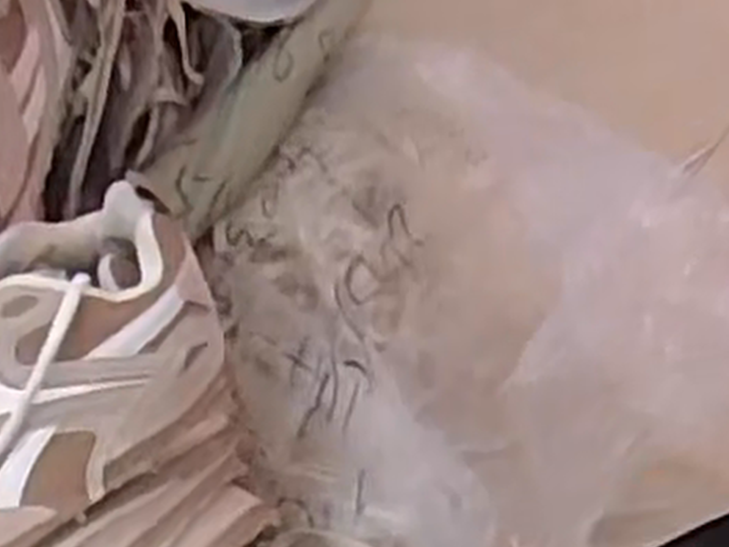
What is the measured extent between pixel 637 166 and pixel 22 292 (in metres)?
0.34

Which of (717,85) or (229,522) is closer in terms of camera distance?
(229,522)

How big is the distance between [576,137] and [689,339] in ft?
0.51

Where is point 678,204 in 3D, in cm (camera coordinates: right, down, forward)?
(17.2, -3.7, 66.0)

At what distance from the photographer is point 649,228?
65.4 cm

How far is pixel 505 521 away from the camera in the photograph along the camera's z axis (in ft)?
2.23

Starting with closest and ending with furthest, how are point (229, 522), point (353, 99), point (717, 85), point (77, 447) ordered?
point (77, 447) → point (229, 522) → point (353, 99) → point (717, 85)

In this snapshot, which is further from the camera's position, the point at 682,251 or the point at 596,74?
the point at 596,74

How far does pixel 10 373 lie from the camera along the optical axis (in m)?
0.55

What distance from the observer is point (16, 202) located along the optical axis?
684 millimetres

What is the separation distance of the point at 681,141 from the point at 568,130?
0.19 m

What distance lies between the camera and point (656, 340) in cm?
66.1

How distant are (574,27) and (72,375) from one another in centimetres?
60.6

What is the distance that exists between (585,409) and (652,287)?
0.08 metres

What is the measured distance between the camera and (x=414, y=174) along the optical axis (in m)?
0.79

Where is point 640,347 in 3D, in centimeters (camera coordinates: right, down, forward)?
(15.2, 4.0, 66.1)

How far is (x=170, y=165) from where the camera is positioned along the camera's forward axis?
2.371 feet

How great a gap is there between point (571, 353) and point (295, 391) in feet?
0.49

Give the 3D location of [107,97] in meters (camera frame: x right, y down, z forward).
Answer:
(-0.147, -0.101, 0.723)

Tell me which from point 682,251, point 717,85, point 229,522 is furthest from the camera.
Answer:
point 717,85

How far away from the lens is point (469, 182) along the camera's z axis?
77.0 centimetres

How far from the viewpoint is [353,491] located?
2.142 ft

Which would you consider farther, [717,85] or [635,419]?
[717,85]
